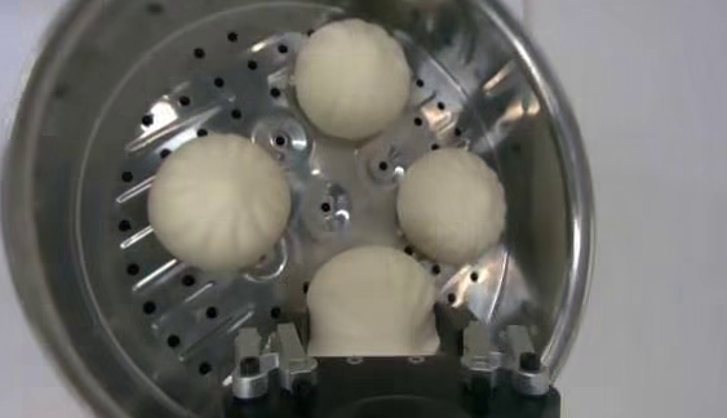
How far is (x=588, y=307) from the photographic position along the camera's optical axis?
0.438 m

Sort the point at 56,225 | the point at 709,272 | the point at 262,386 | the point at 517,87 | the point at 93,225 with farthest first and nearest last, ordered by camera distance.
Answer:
the point at 709,272
the point at 517,87
the point at 93,225
the point at 56,225
the point at 262,386

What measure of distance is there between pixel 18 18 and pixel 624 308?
0.613m

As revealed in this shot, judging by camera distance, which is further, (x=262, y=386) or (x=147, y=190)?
(x=147, y=190)

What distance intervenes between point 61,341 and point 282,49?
0.214 m

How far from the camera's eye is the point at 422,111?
30.3 centimetres

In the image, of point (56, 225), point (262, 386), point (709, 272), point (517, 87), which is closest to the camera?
point (262, 386)

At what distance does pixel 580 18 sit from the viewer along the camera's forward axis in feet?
1.664

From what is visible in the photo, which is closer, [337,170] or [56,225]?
[56,225]

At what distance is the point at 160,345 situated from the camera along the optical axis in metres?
0.227

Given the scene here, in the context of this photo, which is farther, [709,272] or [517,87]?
[709,272]

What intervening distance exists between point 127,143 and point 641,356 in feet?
1.468

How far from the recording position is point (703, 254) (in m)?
0.369

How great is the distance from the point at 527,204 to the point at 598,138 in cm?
26.3

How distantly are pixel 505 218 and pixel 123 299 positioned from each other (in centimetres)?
23.7

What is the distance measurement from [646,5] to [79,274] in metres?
0.539

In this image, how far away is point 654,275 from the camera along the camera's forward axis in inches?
15.28

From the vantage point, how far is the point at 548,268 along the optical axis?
25.8 centimetres

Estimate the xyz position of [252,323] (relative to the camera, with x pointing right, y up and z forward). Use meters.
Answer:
(-0.065, -0.067, 0.247)

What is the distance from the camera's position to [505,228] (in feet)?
0.938

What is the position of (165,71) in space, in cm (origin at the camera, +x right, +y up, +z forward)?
(-12.1, 8.4, 26.0)

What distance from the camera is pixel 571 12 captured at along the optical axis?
0.519 meters

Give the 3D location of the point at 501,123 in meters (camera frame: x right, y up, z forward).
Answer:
(0.094, 0.058, 0.293)
